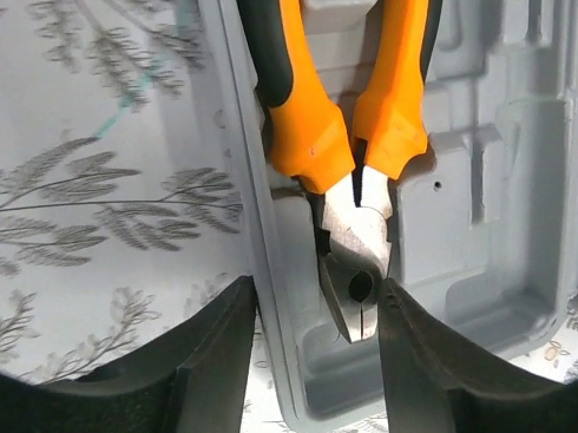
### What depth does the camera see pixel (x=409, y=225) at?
14.5 cm.

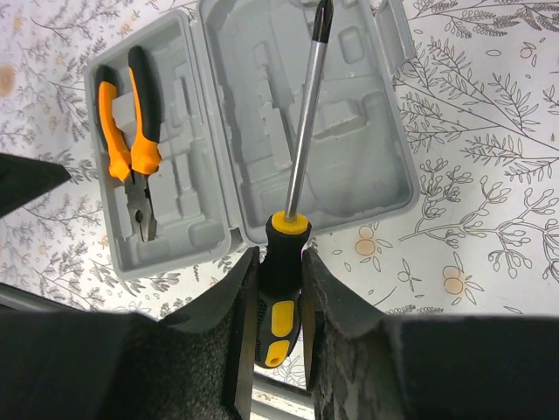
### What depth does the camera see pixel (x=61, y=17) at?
36.0 cm.

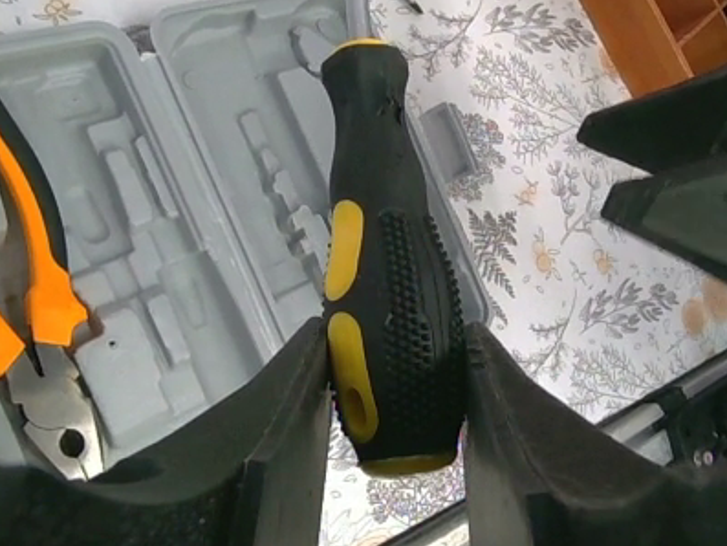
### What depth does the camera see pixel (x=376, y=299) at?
12.5 cm.

